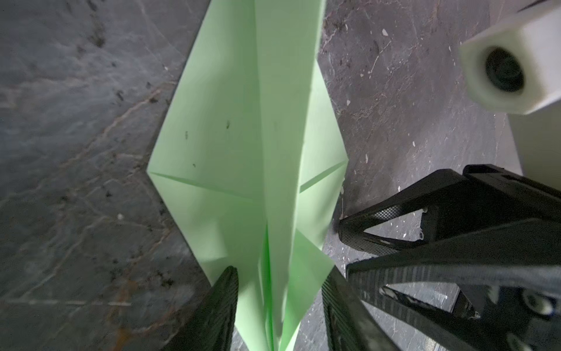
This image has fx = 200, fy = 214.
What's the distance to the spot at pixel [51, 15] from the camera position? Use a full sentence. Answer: In camera coordinates, the spot at pixel [51, 15] has a depth of 6.0 cm.
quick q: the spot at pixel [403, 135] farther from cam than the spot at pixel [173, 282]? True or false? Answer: True
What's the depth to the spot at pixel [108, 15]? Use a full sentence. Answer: In camera coordinates, the spot at pixel [108, 15] has a depth of 6.8 cm.
